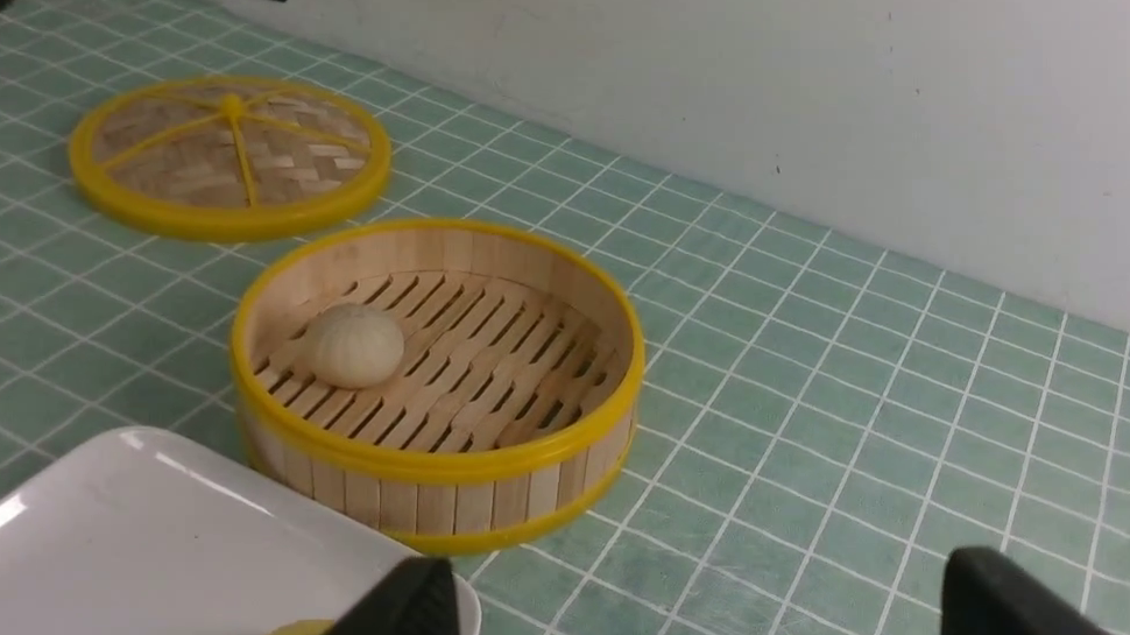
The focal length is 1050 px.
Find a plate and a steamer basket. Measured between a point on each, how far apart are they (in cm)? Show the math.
Plate: pixel (80, 615), depth ≈ 48.2 cm
Steamer basket: pixel (459, 456), depth ≈ 51.8 cm
Offset in the image plane ≈ 17.8 cm
Depth offset = 51.8 - 48.2 = 3.6 cm
Straight-line distance = √(offset in the image plane² + depth offset²) = √(17.8² + 3.6²) = 18.2 cm
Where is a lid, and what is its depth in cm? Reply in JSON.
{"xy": [220, 159], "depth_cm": 76.6}
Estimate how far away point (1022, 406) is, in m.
0.724
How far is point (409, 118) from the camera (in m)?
0.923
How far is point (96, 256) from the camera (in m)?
0.700
